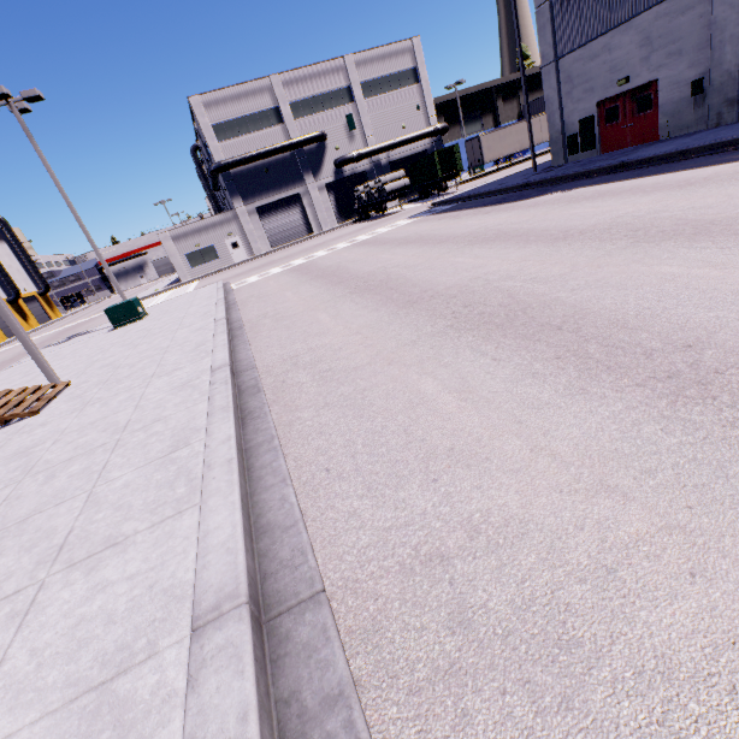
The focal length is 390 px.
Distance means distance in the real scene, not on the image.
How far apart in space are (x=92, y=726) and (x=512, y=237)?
10918mm

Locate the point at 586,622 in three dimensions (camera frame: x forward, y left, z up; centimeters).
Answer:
(185, -104, -121)

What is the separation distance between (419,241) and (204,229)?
32.4 meters

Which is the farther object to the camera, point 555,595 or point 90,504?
point 90,504

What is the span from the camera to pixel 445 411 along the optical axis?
3.83 metres

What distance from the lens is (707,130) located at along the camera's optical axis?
15.0 meters

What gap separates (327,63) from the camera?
38.9 meters

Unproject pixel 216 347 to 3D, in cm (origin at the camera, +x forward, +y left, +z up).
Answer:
(814, 326, 48)

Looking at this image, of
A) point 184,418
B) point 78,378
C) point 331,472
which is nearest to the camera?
point 331,472

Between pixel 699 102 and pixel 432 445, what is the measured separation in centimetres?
2078

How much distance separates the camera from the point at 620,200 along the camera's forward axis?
9.97 m

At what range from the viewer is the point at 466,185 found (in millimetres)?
37514

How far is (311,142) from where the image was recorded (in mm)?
39498

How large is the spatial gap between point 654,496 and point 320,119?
46841 mm

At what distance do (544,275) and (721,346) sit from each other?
3475 mm

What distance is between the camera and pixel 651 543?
209 cm

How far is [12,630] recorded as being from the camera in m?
2.59

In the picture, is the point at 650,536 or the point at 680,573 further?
the point at 650,536

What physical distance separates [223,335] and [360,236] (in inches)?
688

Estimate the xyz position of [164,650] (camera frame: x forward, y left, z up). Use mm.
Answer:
(2102, 1128, -1542)

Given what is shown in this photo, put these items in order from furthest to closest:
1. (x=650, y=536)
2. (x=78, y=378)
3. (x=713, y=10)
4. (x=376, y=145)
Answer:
(x=376, y=145)
(x=713, y=10)
(x=78, y=378)
(x=650, y=536)

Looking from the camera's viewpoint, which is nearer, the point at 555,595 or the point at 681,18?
the point at 555,595

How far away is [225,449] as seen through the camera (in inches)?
154
